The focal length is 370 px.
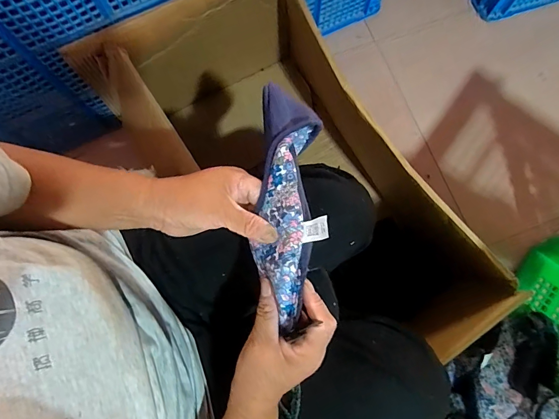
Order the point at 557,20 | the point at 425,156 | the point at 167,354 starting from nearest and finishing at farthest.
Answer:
the point at 167,354
the point at 425,156
the point at 557,20

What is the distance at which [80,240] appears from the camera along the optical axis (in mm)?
422

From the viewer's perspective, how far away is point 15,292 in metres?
0.241

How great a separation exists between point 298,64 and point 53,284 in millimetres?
760

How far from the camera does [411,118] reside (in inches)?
36.12

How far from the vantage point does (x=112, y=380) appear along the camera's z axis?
295 millimetres

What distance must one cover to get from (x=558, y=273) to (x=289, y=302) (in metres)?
0.787

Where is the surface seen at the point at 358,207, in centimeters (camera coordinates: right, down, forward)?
(9.7, -0.3, 45.1)

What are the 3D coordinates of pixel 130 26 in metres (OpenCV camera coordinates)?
(-0.266, -0.327, 0.661)

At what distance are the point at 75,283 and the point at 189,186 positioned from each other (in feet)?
0.396

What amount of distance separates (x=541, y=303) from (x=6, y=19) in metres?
1.163

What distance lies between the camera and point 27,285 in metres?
0.252

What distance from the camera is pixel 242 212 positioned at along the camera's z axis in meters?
0.340

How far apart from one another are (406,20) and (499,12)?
0.238 m

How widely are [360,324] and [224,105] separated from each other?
692 millimetres

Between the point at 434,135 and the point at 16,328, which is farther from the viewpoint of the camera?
the point at 434,135

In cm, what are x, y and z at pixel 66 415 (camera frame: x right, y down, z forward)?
(-14.1, 13.6, 24.6)

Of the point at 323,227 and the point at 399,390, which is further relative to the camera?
the point at 399,390

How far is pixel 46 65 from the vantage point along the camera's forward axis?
2.246 ft

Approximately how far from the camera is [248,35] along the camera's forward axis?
0.821 metres

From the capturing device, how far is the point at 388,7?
0.998 metres

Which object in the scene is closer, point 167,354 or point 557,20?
point 167,354

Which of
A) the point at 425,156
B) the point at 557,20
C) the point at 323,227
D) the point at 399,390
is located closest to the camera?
the point at 323,227
